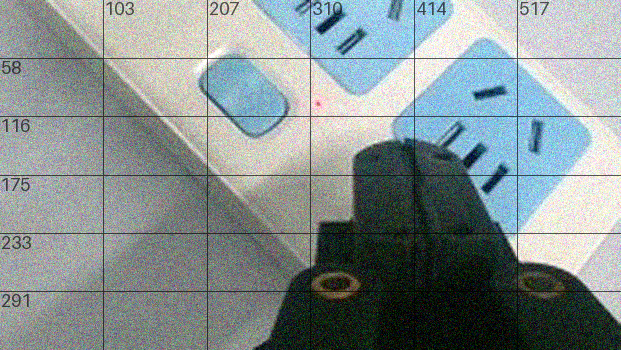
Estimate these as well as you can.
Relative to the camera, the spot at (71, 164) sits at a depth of 0.14 meters.
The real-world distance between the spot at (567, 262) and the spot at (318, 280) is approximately 0.07 meters.
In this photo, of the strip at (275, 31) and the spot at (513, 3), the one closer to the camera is the strip at (275, 31).
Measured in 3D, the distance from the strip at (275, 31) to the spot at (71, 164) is 0.06 meters.
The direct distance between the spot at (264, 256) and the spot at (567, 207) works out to 0.07 meters.
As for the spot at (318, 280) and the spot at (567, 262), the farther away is the spot at (567, 262).
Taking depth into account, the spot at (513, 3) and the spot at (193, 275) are 0.12 meters apart.
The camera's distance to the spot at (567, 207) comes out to 0.12 meters.
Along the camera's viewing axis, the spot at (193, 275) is 0.14 meters out.
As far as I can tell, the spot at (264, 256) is 0.14 meters from the camera.
